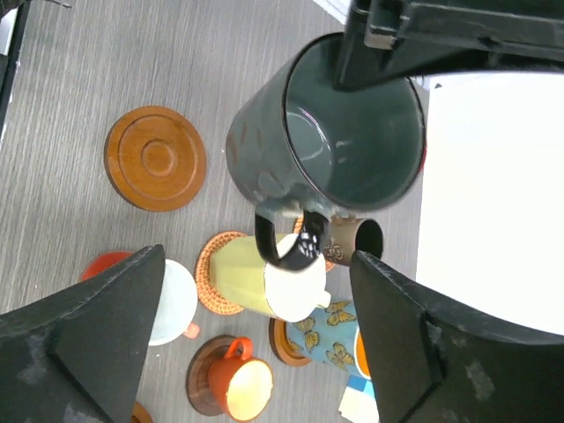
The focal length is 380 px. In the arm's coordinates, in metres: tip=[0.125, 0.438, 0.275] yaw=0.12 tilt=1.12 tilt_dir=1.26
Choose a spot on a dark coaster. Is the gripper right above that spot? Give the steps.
Dark coaster: pixel (213, 350)
Where the gripper would land: (71, 246)
Offset right in the picture ≈ 0.154 m
Offset up in the picture ≈ -0.118 m
Picture right, in the arm's axes = (cos(yaw), sin(yaw)) = (cos(0.12), sin(0.12)) = (0.993, 0.120)
Picture up, in the arm's axes = (-sin(yaw), cos(yaw)) = (-0.120, 0.993)
Move = offset right × picture right + offset up × picture up = 0.154 × (0.993, 0.120) + (-0.118) × (-0.120, 0.993) = (0.167, -0.099) m
Target = tip + move = (0.125, 0.438) + (0.167, -0.099) = (0.292, 0.339) m
Distance to move = √(0.167² + (-0.099)²) = 0.194 m
Lined up (within 0.02 m)? 0.194 ≥ 0.02, so no
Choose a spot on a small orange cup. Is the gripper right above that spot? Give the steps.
Small orange cup: pixel (239, 374)
Where the gripper would land: (71, 246)
Offset right in the picture ≈ 0.149 m
Offset up in the picture ≈ -0.131 m
Picture right, in the arm's axes = (cos(yaw), sin(yaw)) = (cos(0.12), sin(0.12)) = (0.993, 0.120)
Picture up, in the arm's axes = (-sin(yaw), cos(yaw)) = (-0.120, 0.993)
Move = offset right × picture right + offset up × picture up = 0.149 × (0.993, 0.120) + (-0.131) × (-0.120, 0.993) = (0.164, -0.112) m
Target = tip + move = (0.125, 0.438) + (0.164, -0.112) = (0.289, 0.326) m
Distance to move = √(0.164² + (-0.112)²) = 0.199 m
Lined up (within 0.02 m)? 0.199 ≥ 0.02, so no
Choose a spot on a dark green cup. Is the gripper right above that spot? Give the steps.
Dark green cup: pixel (325, 145)
Where the gripper would land: (71, 246)
Offset right in the picture ≈ 0.104 m
Offset up in the picture ≈ 0.071 m
Picture right, in the arm's axes = (cos(yaw), sin(yaw)) = (cos(0.12), sin(0.12)) = (0.993, 0.120)
Picture up, in the arm's axes = (-sin(yaw), cos(yaw)) = (-0.120, 0.993)
Move = offset right × picture right + offset up × picture up = 0.104 × (0.993, 0.120) + 0.071 × (-0.120, 0.993) = (0.095, 0.083) m
Target = tip + move = (0.125, 0.438) + (0.095, 0.083) = (0.220, 0.521) m
Distance to move = √(0.095² + 0.083²) = 0.126 m
Lined up (within 0.02 m)? 0.126 ≥ 0.02, so no
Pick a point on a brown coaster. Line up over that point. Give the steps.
Brown coaster: pixel (153, 152)
Where the gripper would land: (71, 246)
Offset right in the picture ≈ 0.072 m
Offset up in the picture ≈ 0.097 m
Picture right, in the arm's axes = (cos(yaw), sin(yaw)) = (cos(0.12), sin(0.12)) = (0.993, 0.120)
Picture up, in the arm's axes = (-sin(yaw), cos(yaw)) = (-0.120, 0.993)
Move = offset right × picture right + offset up × picture up = 0.072 × (0.993, 0.120) + 0.097 × (-0.120, 0.993) = (0.060, 0.105) m
Target = tip + move = (0.125, 0.438) + (0.060, 0.105) = (0.185, 0.543) m
Distance to move = √(0.060² + 0.105²) = 0.121 m
Lined up already (within 0.02 m)? 0.121 ≥ 0.02, so no
